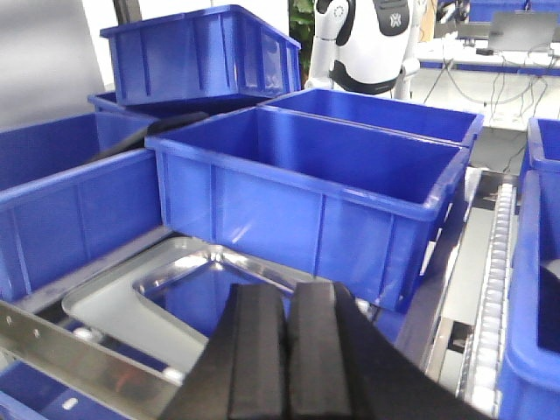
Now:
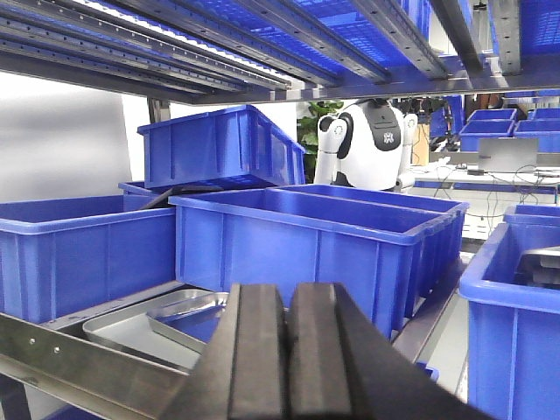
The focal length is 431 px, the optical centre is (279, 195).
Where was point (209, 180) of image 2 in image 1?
[191, 99]
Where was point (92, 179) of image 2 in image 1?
[55, 91]
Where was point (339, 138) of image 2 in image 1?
[339, 21]
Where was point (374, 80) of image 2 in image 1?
out of view
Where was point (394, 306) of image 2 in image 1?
[404, 277]
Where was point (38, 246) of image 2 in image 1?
out of view
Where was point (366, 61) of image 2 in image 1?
out of view
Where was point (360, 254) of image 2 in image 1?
[370, 224]
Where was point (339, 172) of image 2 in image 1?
[337, 61]
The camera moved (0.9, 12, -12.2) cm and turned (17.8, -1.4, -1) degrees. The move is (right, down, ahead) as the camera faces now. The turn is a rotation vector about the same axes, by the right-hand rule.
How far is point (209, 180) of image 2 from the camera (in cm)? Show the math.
Match in image 1: (191, 99)
Lens distortion: small
Corrected for the turn = (191, 99) rotated by (-17.8, 1.4, 1) degrees = (204, 233)
Disparity in y = 233 - 180 = 53 px
Pixels from centre = 233 - 195 = 38 px
Depth = (focal length · move down - pixels from centre · move ahead) / disparity = (431 · 12 - 38 · (-12.2)) / 53 = (5172 - (-463.6)) / 53 = 5635.6 / 53 = 106.3 cm
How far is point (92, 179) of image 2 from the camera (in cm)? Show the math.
Match in image 1: (55, 91)
Lens distortion: small
Corrected for the turn = (55, 91) rotated by (-17.8, 1.4, 1) degrees = (75, 224)
Disparity in y = 224 - 179 = 45 px
Pixels from centre = 224 - 195 = 29 px
Depth = (focal length · move down - pixels from centre · move ahead) / disparity = (431 · 12 - 29 · (-12.2)) / 45 = (5172 - (-353.8)) / 45 = 5525.8 / 45 = 122.8 cm
